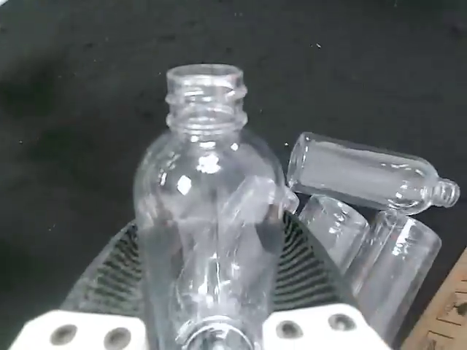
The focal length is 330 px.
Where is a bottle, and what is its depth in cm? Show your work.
Pixel: (363, 175)
Edges: (290, 159), (458, 196)
Span in pixels = √((458 - 290)² + (196 - 159)²) = 172 px
True span ≈ 12.1 cm
Distance = focal length · true span / span in pixels = 330 · 12.1 / 172 = 23.2 cm
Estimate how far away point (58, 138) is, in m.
0.240
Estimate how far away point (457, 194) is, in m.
0.235
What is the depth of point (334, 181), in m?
0.215
